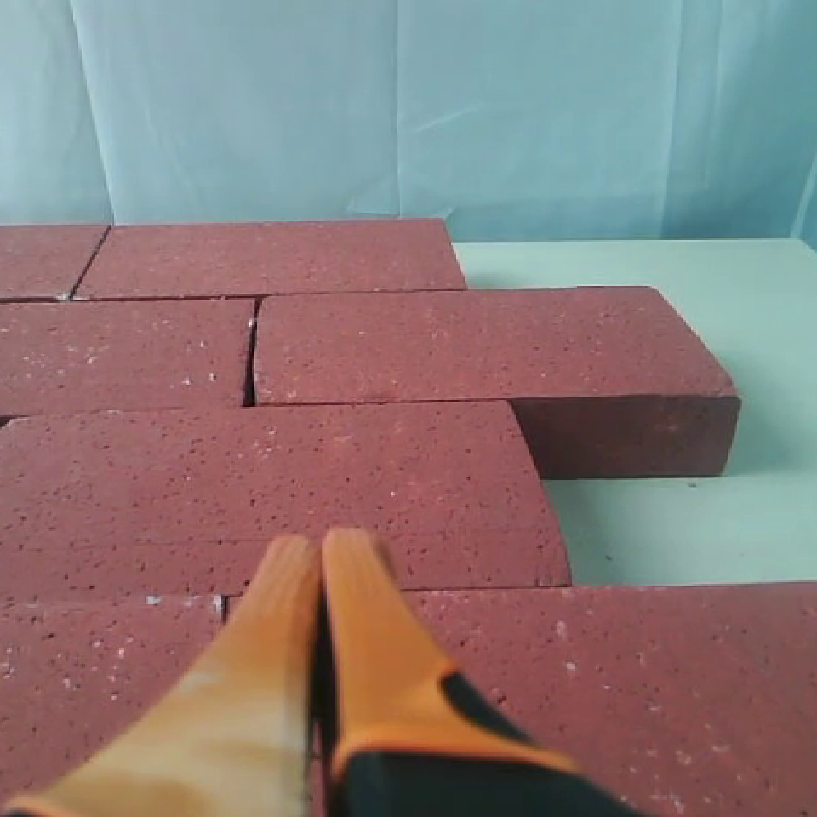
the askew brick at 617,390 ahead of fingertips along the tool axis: 27.6 centimeters
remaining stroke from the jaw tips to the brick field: 24.9 centimeters
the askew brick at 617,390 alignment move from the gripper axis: 14.3 centimeters right, 7.9 centimeters down
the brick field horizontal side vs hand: left
